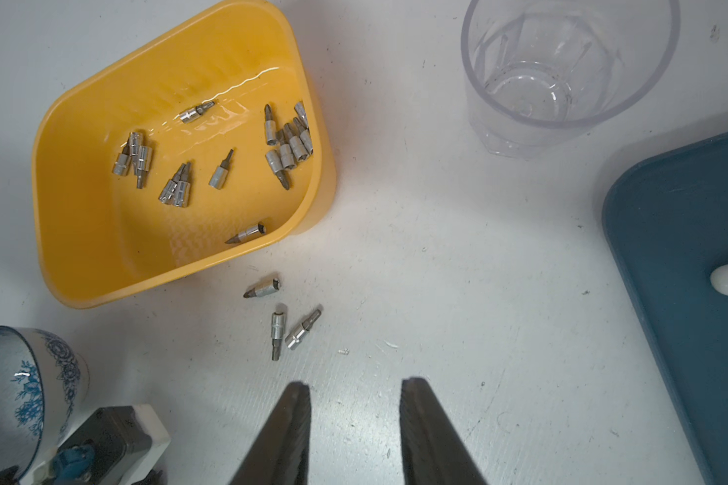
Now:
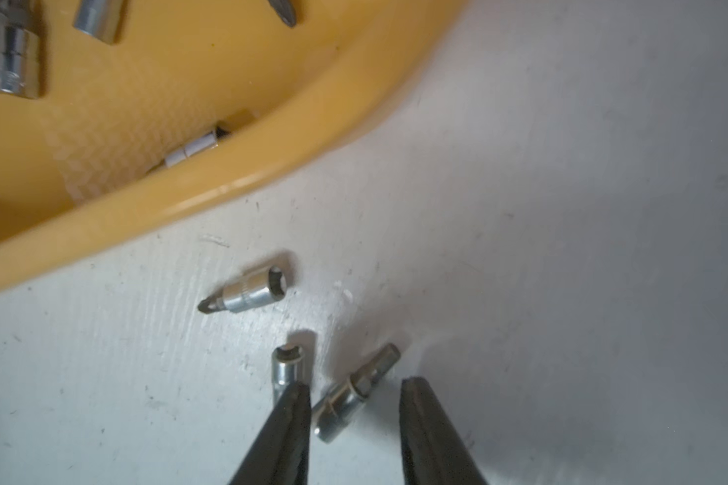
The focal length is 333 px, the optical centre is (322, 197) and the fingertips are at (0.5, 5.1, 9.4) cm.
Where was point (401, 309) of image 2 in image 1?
[323, 296]
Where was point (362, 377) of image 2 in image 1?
[306, 322]
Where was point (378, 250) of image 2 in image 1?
[315, 272]
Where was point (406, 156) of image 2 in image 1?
[327, 237]
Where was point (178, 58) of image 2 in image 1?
[242, 194]
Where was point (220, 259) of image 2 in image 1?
[253, 275]
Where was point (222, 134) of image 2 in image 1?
[260, 226]
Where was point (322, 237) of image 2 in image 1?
[294, 267]
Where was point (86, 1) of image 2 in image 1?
[213, 175]
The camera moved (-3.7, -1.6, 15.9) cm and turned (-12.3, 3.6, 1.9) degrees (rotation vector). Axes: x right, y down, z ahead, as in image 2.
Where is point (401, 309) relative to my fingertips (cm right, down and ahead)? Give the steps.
Match in image 1: (323, 296)
Lens distortion: small
Corrected for the turn = (323, 296) rotated by (12.3, -3.6, -1.9) degrees = (304, 222)
Shift in x = 304 - 401 = -97 px
Pixels from centre = 304 - 322 = -18 px
Depth = (focal length × move right - pixels from centre × move ahead) / shift = (333 × (-3.7) - (-18) × 15.9) / (-97) = (-1232.1 - (-286.2)) / (-97) = -945.9 / (-97) = 9.8 cm
Right of the camera ≈ 2.3 cm
Down from the camera ≈ 3.1 cm
Offset = (right, down, depth) - fingertips = (2.3, 3.1, 9.8) - (0.5, 5.1, 9.4) = (1.8, -2.0, 0.4) cm
Would closing now pinch that exact spot? maybe
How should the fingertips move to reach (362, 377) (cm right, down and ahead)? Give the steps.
Match in image 1: (306, 322)
Lens distortion: small
Corrected for the turn = (306, 322) rotated by (12.3, -3.6, -1.9) degrees = (289, 247)
Shift in y = 247 - 377 = -130 px
Pixels from centre = 247 - 197 = 50 px
Depth = (focal length × move down - pixels from centre × move ahead) / shift = (333 × (-1.6) - 50 × 15.9) / (-130) = (-532.8 - 795) / (-130) = -1327.8 / (-130) = 10.2 cm
Right of the camera ≈ 1.2 cm
Down from the camera ≈ 5.2 cm
Offset = (right, down, depth) - fingertips = (1.2, 5.2, 10.2) - (0.5, 5.1, 9.4) = (0.7, 0.1, 0.8) cm
Would closing now pinch that exact spot? maybe
